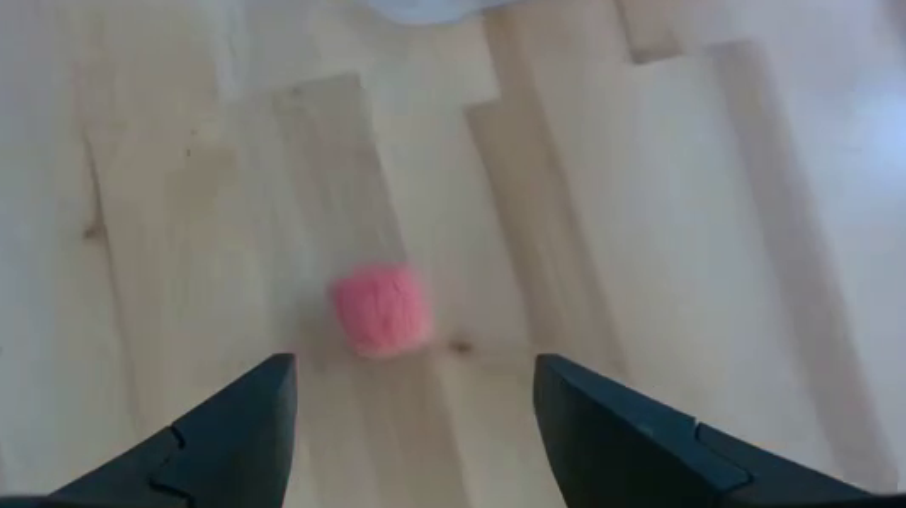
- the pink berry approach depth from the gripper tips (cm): 4.9
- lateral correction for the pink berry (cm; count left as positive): 1.0
